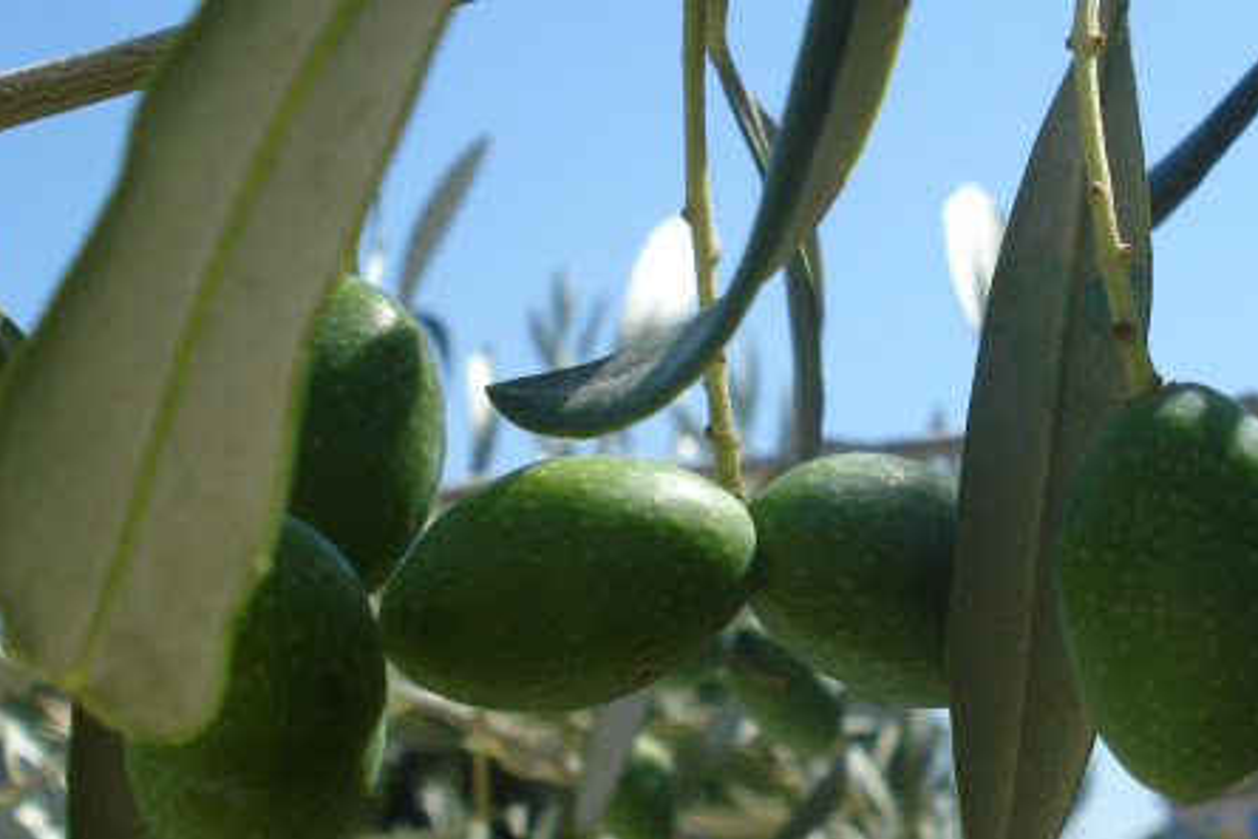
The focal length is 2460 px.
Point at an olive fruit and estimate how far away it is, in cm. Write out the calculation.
Location: (1194, 590)
Opposite edges: (1182, 384), (1208, 795)
Size in pixels = sqrt((1208 - 1182)**2 + (795 - 384)**2) = 412 px
True size ~ 2.3 cm
Depth = focal length * true size / size in pixels = 2460 * 2.3 / 412 = 13.7 cm
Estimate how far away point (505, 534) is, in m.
0.153
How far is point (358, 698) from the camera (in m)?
0.136
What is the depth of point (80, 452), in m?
0.104
